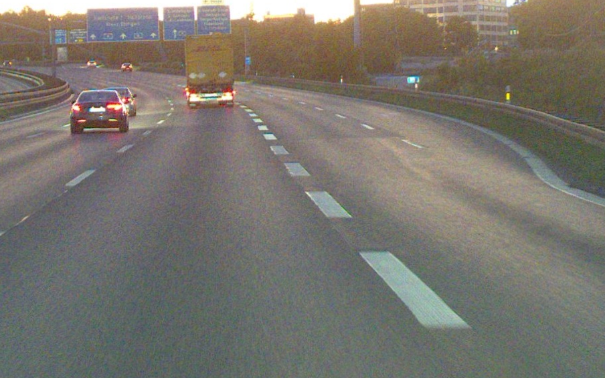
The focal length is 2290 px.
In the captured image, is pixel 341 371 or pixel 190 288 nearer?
pixel 341 371

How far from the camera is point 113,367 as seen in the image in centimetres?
1285

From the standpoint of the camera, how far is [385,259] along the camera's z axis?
814 inches

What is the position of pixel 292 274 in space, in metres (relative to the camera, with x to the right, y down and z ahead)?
(-0.09, 0.70, 18.93)

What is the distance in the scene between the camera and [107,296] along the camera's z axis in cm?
1717

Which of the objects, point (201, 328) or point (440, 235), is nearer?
point (201, 328)

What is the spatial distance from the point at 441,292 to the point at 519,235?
262 inches

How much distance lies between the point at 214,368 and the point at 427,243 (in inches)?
402

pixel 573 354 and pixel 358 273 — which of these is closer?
pixel 573 354

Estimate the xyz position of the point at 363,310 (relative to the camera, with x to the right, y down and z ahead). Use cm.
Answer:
(43, 84, 1613)

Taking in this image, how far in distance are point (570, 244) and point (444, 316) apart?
716 cm

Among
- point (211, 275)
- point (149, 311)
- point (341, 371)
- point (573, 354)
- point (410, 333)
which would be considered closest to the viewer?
point (341, 371)

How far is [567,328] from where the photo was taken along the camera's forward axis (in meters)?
14.9

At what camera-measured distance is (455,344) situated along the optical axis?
45.7ft

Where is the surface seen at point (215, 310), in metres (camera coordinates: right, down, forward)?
(-0.61, 0.85, 16.06)

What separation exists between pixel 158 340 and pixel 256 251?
752cm

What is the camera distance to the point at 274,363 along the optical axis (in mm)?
12959

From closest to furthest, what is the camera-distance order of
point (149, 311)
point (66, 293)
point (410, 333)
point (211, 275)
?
1. point (410, 333)
2. point (149, 311)
3. point (66, 293)
4. point (211, 275)

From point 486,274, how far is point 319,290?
6.71 ft

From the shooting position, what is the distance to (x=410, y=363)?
12.9 metres

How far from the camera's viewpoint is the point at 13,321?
15.2m

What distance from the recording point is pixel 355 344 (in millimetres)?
13850

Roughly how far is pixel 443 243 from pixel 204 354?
9594 mm
